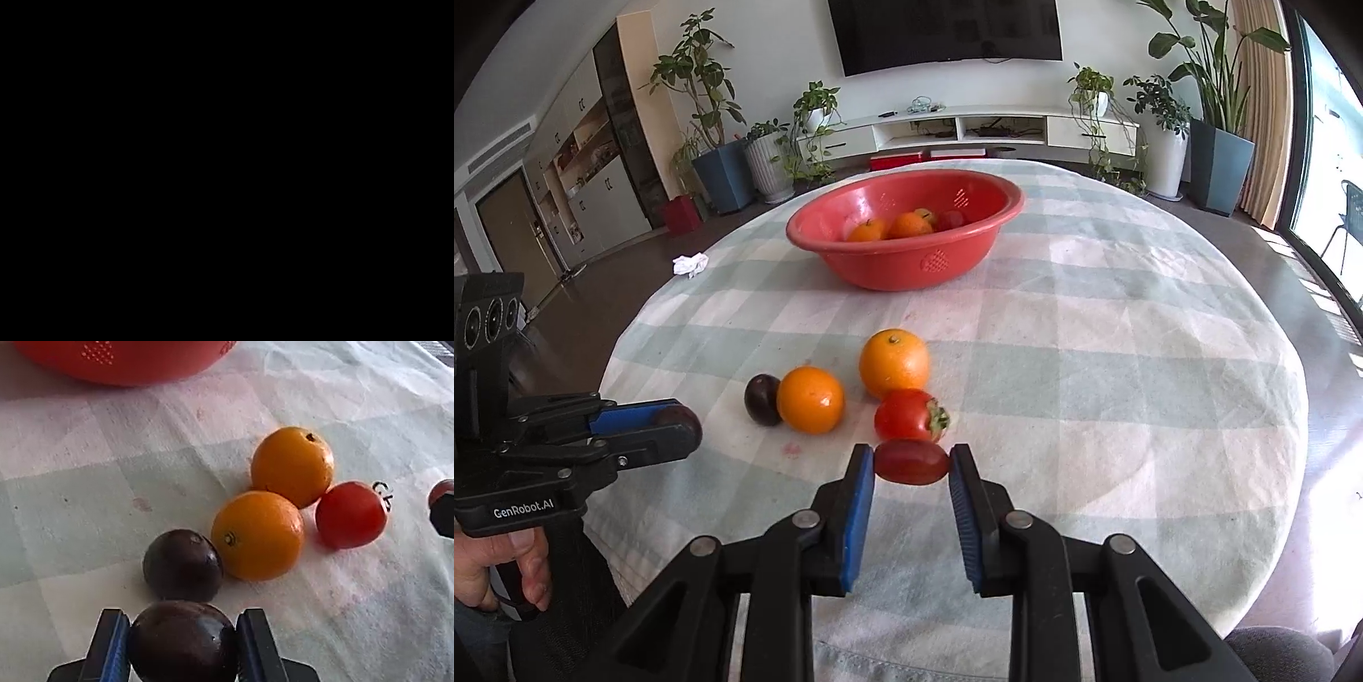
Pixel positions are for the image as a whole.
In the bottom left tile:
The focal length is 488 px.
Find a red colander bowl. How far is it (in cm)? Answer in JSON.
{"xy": [119, 344], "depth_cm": 21.6}
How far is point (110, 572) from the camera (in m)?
0.183
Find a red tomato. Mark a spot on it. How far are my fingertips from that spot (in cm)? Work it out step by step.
Where the fingertips would meet: pixel (180, 628), depth: about 13.1 cm
Red tomato: pixel (349, 515), depth: about 20.7 cm
Forward = object depth - fingertip depth = 20.7 - 13.1 = 7.6 cm
Right of the fingertips: about 7.5 cm
Down from the fingertips: about -2.9 cm
Straight-line distance = sqrt(forward^2 + right^2 + down^2) = sqrt(7.6^2 + 7.5^2 + (-2.9)^2) = 11.1 cm
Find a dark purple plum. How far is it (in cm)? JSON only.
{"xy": [183, 653], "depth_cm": 10.6}
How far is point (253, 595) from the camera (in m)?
0.193
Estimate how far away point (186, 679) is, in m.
0.106
